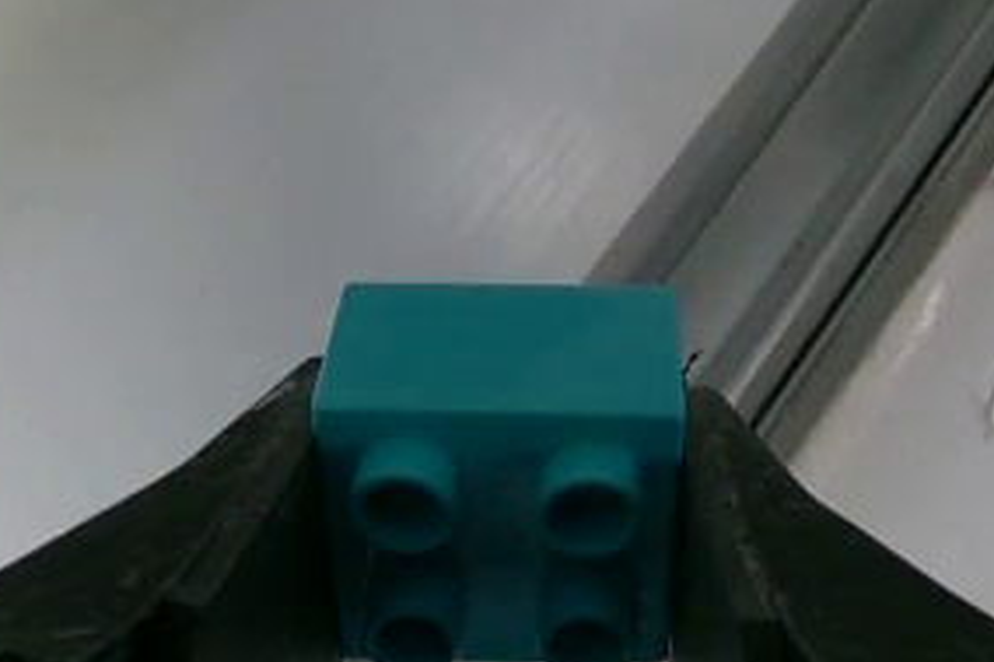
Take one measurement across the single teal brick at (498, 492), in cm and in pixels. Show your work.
Physical size ≈ 3.7 cm
Edges: (498, 285), (498, 660)
Size in pixels = 660 - 285 = 375 px
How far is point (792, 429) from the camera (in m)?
0.315
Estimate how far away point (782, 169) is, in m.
0.322
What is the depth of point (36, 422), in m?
0.241
